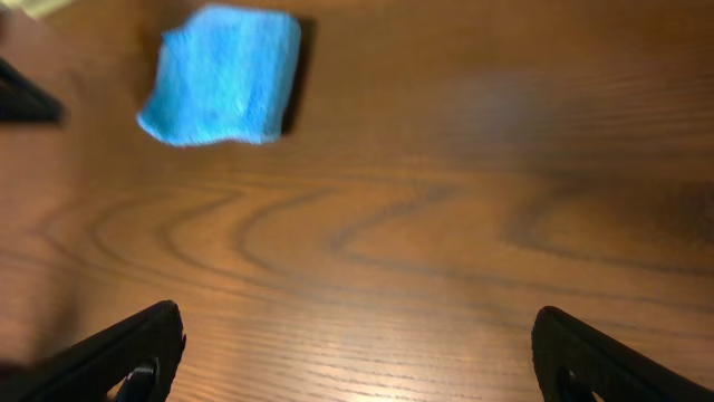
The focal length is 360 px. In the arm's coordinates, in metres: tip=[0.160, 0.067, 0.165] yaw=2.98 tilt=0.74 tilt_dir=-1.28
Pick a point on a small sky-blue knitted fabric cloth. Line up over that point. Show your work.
Small sky-blue knitted fabric cloth: pixel (219, 98)
Spot straight below the gripper: (447, 302)
Error right in the picture ≈ -0.191 m
Error up in the picture ≈ 0.175 m
Picture right, in the arm's axes = (cos(yaw), sin(yaw)) = (cos(2.98), sin(2.98)) = (-0.987, 0.161)
Picture up, in the arm's axes = (-sin(yaw), cos(yaw)) = (-0.161, -0.987)
Move = error right · picture right + error up · picture up = -0.191 · (-0.987, 0.161) + 0.175 · (-0.161, -0.987) = (0.160, -0.203) m
Goal = tip + move = (0.160, 0.067) + (0.160, -0.203) = (0.320, -0.136) m
Distance to move = √(0.160² + (-0.203)²) = 0.258 m
Lined up to begin with (within 0.02 m)? 0.258 ≥ 0.02, so no
